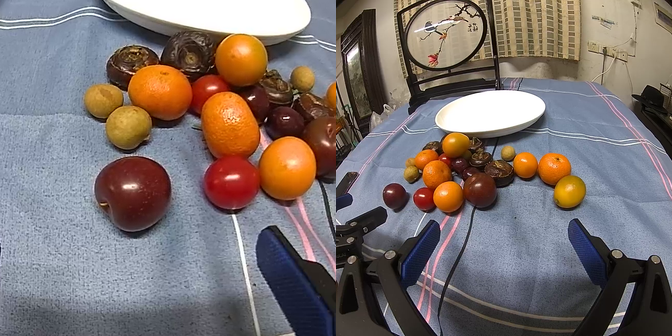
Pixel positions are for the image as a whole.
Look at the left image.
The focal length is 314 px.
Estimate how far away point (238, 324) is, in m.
0.13
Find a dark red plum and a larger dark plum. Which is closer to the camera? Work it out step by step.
Dark red plum: pixel (133, 193), depth ≈ 14.6 cm
Larger dark plum: pixel (329, 145), depth ≈ 16.8 cm
Comparison: 14.6 < 16.8
Answer: dark red plum
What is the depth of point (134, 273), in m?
0.15
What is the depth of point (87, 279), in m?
0.15
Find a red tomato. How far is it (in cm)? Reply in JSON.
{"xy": [231, 182], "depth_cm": 16.2}
